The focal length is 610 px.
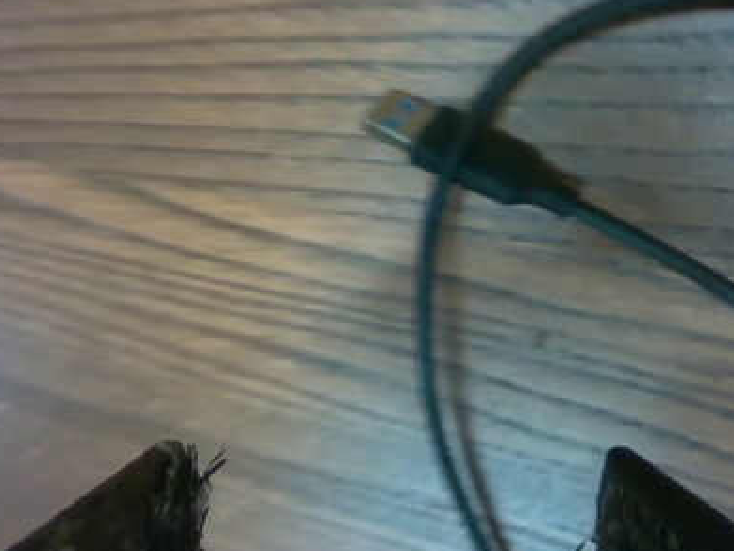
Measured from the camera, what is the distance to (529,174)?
13.4 cm

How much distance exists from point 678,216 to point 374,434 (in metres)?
0.094

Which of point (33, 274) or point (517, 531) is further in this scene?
point (33, 274)

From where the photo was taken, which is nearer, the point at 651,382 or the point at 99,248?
the point at 651,382

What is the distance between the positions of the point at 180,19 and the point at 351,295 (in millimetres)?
83

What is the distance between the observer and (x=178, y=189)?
6.68 inches

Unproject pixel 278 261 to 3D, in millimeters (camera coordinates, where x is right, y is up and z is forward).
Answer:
(-23, 4, 164)

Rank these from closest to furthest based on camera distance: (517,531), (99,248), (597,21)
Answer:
(597,21)
(517,531)
(99,248)

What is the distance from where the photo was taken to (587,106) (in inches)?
5.09

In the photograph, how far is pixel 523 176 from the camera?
134 mm

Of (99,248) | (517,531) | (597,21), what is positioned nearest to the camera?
(597,21)

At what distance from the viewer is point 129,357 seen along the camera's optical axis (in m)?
0.189

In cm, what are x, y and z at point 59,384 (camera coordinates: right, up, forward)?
(-9.7, -3.4, 20.2)

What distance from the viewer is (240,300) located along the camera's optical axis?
0.171 metres

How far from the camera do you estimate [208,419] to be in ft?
0.607

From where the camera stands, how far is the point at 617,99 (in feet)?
0.417

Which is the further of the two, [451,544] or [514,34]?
[451,544]

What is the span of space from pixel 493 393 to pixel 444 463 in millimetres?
24

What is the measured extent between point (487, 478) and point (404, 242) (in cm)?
6.5

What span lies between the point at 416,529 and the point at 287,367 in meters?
0.057

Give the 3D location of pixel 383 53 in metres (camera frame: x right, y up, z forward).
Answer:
(0.004, 0.052, 0.142)

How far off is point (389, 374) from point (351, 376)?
0.011m

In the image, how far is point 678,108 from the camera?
0.123 meters
